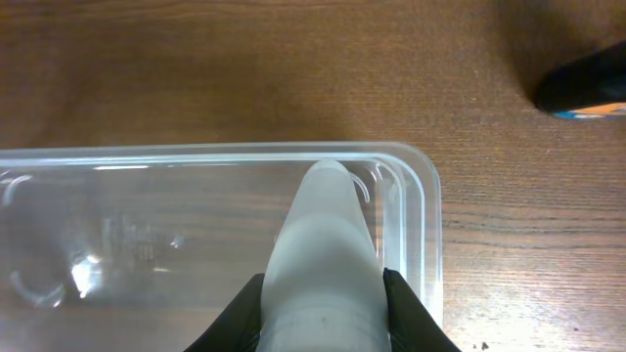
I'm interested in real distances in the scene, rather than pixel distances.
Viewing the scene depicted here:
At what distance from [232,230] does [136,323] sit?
112mm

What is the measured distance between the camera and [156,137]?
0.235 m

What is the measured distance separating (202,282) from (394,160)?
0.555 ft

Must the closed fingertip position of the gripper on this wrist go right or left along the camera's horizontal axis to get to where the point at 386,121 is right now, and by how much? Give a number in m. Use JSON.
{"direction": "right", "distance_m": 0.053}

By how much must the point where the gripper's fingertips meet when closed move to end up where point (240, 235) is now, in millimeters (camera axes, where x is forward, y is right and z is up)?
(141, -52, -10)

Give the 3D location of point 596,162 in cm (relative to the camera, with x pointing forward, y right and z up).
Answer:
(21.0, 19.1, 0.8)

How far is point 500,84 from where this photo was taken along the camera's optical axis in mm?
210

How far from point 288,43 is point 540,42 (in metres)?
0.167

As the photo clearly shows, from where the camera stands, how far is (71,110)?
240 millimetres

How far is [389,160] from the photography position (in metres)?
0.221

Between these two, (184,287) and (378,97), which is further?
(184,287)

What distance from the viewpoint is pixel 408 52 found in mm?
214

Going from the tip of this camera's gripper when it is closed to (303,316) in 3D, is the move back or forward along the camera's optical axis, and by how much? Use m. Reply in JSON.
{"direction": "back", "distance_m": 0.024}

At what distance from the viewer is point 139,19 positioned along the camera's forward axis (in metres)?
0.229

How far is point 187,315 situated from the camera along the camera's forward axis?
24.5 cm

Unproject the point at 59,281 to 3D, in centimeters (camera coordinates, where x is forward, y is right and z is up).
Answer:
(25.3, -20.2, -8.5)

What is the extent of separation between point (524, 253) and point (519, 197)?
0.040 metres

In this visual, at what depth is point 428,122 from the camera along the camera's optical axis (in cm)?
21.7

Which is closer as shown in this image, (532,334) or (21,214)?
(532,334)

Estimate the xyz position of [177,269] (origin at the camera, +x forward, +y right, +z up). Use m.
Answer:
(0.243, -0.102, -0.073)

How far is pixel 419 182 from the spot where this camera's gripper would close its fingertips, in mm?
149

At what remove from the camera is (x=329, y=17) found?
0.217 metres

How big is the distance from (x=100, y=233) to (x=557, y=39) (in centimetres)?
35.4

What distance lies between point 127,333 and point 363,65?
0.902 feet

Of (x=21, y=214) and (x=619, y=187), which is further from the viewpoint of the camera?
(x=21, y=214)
